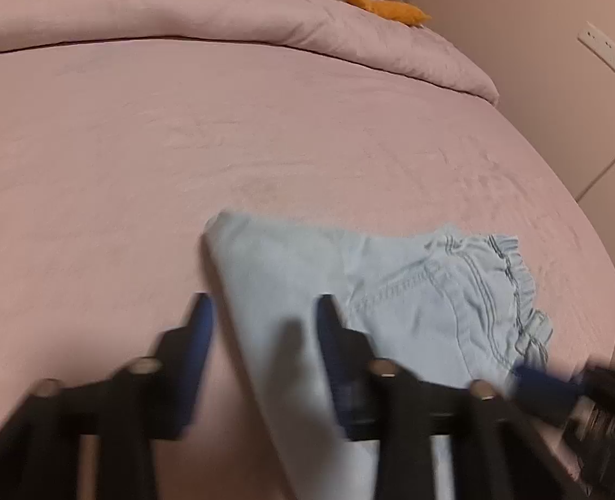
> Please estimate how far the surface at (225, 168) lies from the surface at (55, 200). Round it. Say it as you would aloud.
Thirteen centimetres.
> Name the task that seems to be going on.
The gripper seems to be handling or folding a piece of clothing.
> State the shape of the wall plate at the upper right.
The wall plate is rectangular.
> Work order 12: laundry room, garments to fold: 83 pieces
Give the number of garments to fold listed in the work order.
The work order lists 83 pieces to fold.
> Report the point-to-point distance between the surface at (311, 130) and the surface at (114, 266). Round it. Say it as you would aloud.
Twenty-three centimetres.
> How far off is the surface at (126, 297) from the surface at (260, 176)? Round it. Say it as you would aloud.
Fourteen centimetres.
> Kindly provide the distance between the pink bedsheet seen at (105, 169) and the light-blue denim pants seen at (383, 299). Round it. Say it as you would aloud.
Twenty centimetres.
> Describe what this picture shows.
Dark gripper fingers are positioned over a light-blue denim garment lying on a pink-covered bed, with a beige wall in the background.
